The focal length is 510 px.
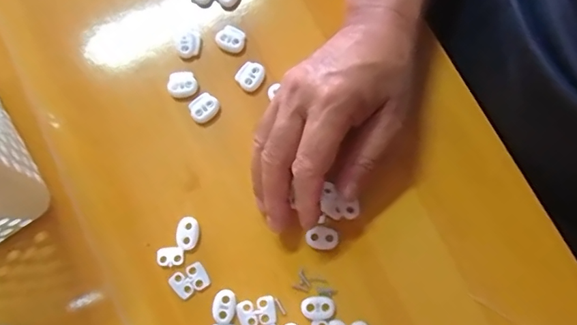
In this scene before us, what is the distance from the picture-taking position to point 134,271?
0.358m

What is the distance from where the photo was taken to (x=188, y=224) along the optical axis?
36.0 cm

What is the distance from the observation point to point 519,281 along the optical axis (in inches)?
13.25

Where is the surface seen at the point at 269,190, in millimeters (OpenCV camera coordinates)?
(-12, 18, 328)

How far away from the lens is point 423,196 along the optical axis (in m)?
0.358

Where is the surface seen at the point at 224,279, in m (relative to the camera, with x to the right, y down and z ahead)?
(-0.045, 0.082, 0.354)

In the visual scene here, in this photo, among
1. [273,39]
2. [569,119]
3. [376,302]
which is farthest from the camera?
[273,39]

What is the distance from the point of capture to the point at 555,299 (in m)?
0.328

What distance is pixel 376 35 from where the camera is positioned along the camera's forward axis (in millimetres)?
323

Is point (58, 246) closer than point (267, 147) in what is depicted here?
No

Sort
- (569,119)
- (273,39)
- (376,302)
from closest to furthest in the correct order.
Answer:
1. (569,119)
2. (376,302)
3. (273,39)

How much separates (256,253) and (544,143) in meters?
0.206

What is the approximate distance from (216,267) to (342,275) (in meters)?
0.088

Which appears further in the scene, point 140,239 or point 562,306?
point 140,239

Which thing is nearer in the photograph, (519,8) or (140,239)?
(519,8)

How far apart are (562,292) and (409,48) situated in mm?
186

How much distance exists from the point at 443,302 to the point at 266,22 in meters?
0.341

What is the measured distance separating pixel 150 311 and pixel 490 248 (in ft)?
0.780

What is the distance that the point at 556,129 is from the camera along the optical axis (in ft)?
1.046

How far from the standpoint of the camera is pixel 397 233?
0.357 metres

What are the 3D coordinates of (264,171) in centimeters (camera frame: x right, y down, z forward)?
(-1.5, 0.6, 32.5)

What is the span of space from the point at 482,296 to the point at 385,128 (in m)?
0.132

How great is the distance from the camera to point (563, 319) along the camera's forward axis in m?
0.324
